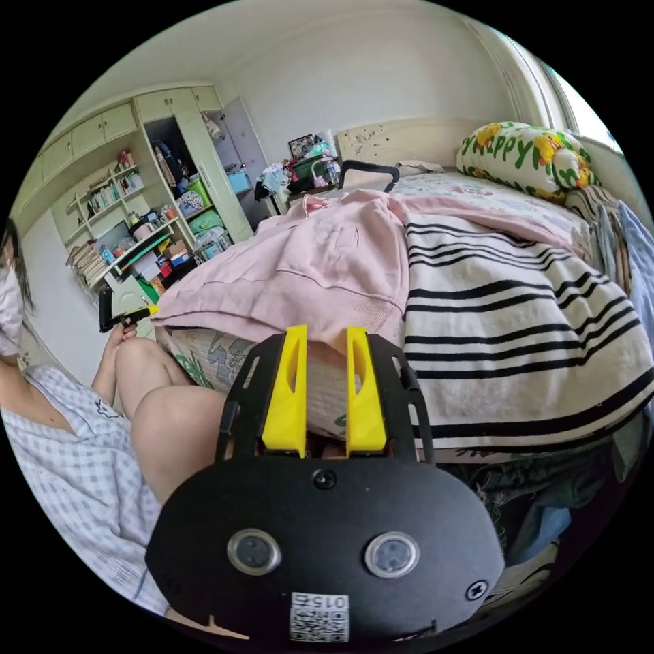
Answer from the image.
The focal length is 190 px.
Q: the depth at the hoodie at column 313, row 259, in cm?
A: 29.8 centimeters or so.
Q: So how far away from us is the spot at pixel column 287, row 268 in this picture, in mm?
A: It's 294 millimeters away.
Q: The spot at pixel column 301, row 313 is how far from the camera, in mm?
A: Approximately 228 millimeters.
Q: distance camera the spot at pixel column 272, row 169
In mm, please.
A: Around 1754 millimeters.
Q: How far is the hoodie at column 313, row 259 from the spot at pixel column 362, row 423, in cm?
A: ~28.0 centimeters
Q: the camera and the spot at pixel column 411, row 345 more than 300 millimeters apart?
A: No
